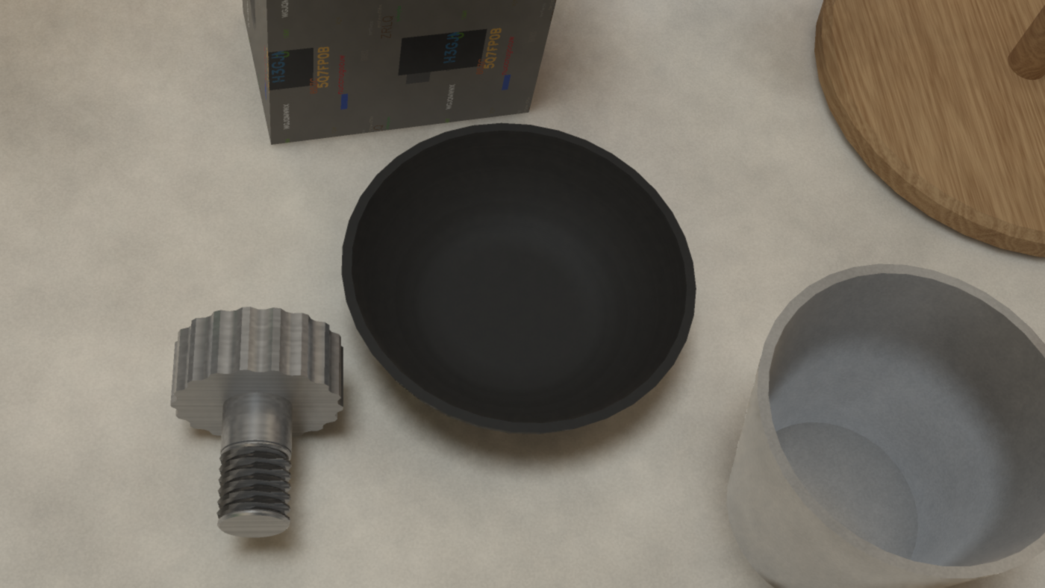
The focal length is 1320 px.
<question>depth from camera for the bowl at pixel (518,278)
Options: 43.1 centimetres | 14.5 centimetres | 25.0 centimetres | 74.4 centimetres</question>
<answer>43.1 centimetres</answer>
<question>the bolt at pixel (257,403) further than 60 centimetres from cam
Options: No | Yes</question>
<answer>No</answer>
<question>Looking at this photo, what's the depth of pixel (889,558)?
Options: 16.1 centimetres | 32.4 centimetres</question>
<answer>32.4 centimetres</answer>
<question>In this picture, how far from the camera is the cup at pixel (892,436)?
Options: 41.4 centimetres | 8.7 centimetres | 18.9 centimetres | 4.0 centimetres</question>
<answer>41.4 centimetres</answer>
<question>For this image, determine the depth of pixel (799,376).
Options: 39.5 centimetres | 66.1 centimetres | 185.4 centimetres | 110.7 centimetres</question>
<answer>39.5 centimetres</answer>
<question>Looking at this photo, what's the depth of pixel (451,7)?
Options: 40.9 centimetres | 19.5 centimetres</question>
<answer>40.9 centimetres</answer>
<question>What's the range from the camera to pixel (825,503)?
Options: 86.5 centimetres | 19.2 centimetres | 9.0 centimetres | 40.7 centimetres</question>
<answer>40.7 centimetres</answer>
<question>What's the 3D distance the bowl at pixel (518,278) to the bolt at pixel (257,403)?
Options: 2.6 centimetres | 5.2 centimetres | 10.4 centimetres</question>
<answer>10.4 centimetres</answer>
